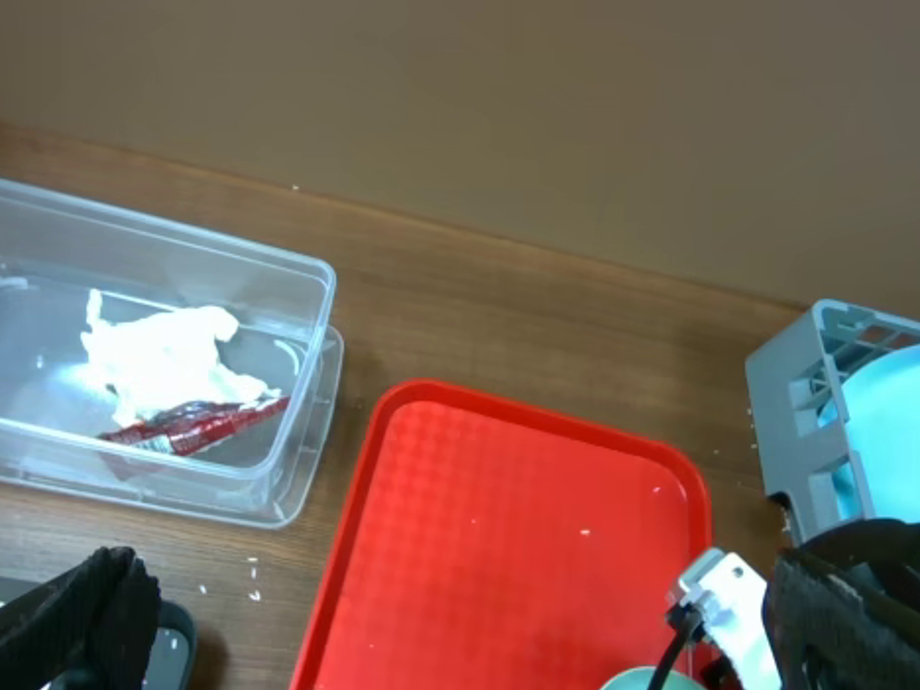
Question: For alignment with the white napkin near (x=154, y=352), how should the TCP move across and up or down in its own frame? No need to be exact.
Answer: left: 23 cm / down: 13 cm

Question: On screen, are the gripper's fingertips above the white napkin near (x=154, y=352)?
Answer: no

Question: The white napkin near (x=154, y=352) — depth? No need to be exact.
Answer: 47 cm

